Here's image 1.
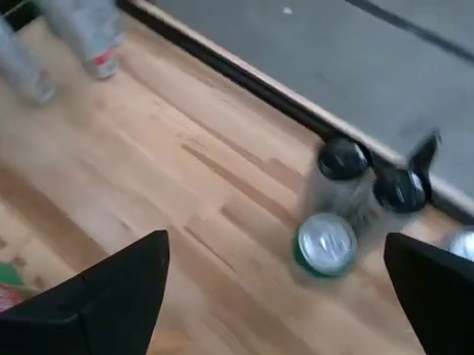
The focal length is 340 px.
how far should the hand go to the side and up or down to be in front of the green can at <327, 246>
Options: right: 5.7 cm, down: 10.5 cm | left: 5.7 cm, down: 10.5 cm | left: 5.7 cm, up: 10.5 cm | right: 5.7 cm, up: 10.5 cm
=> right: 5.7 cm, down: 10.5 cm
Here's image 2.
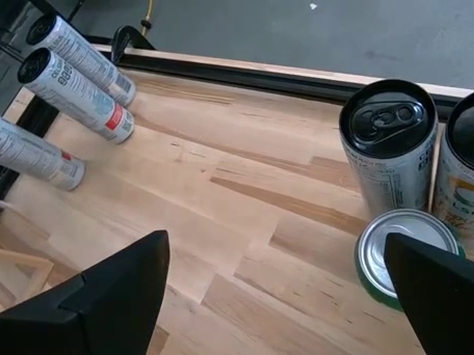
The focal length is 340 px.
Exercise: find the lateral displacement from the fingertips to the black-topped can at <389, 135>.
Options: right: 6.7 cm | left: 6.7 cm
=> right: 6.7 cm
